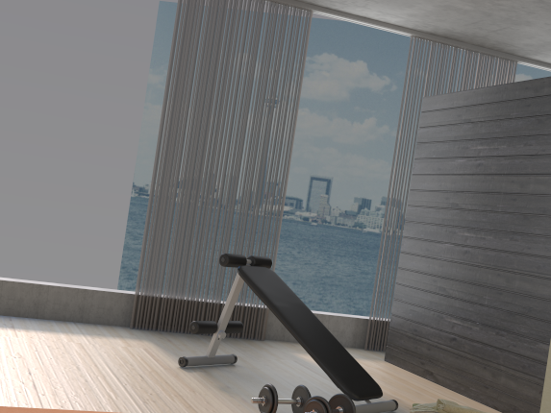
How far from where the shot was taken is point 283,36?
22.7 feet

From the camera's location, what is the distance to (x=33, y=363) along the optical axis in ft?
15.7

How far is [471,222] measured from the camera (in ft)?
19.5

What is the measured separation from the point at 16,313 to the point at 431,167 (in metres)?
3.32

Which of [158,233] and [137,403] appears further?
[158,233]

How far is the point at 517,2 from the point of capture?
6.03m

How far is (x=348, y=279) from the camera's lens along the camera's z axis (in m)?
36.0

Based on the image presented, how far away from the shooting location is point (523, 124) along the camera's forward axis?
219 inches

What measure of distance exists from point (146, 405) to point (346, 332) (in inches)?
132

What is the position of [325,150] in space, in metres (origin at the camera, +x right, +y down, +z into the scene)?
(2.14, -2.39, 36.39)

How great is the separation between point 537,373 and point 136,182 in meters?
33.6

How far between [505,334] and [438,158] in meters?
1.62

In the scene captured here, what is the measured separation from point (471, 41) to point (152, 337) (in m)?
3.70

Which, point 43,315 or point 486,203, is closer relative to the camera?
point 486,203

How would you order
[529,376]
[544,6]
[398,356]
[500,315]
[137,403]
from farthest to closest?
[398,356] → [544,6] → [500,315] → [529,376] → [137,403]

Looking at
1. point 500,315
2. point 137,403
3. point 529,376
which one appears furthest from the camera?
point 500,315

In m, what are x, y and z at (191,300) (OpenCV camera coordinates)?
(-0.66, 0.74, 6.75)

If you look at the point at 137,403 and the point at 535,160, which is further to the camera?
the point at 535,160

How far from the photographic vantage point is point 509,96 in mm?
5754

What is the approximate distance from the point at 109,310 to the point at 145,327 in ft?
1.01

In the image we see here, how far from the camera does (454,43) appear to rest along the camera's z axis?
741 cm

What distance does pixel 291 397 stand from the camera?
14.6 feet

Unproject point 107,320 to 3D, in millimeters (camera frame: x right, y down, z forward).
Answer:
(-1297, 880, 6578)
